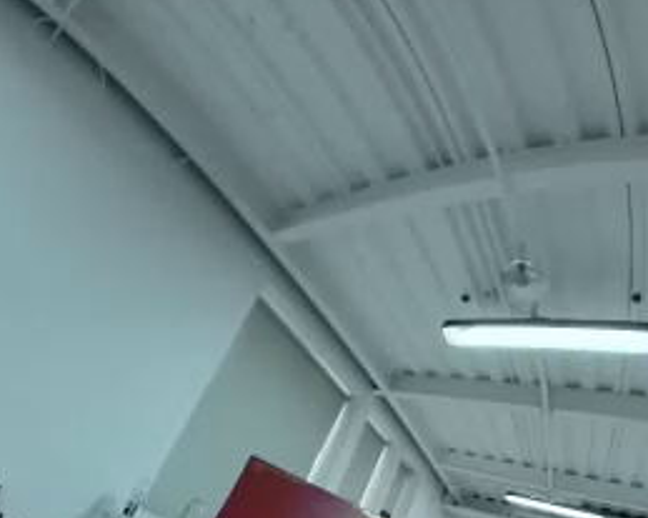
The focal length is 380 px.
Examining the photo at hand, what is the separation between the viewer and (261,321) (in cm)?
269.6

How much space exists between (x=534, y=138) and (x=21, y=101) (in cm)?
244.1

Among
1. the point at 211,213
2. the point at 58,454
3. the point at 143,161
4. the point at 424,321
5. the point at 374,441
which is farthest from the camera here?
the point at 374,441

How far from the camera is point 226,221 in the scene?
2.573 m

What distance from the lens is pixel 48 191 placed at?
1.727 m

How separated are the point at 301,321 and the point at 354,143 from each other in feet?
4.625

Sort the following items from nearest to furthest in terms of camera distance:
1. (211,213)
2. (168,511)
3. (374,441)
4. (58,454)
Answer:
(58,454), (168,511), (211,213), (374,441)

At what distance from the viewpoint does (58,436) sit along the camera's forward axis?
1433 millimetres

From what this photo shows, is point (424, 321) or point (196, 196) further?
point (424, 321)

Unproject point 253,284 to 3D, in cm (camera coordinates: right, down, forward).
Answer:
(-48.2, 16.1, 265.5)

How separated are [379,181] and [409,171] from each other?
0.188m

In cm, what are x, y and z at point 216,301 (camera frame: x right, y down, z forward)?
(-68.1, 24.9, 238.0)

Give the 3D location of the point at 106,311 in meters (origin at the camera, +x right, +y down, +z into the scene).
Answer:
(-1.136, 0.213, 1.811)

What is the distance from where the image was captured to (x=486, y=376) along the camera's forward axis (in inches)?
121.20

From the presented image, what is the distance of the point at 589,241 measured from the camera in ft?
6.248

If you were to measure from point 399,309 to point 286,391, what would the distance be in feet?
3.549

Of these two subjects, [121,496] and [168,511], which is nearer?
[121,496]

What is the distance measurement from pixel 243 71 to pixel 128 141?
0.751 meters

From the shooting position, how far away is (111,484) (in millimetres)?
1552

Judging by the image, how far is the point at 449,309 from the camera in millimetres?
2717

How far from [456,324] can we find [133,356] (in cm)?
191.8

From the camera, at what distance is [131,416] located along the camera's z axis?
175.5cm

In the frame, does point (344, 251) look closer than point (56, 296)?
No
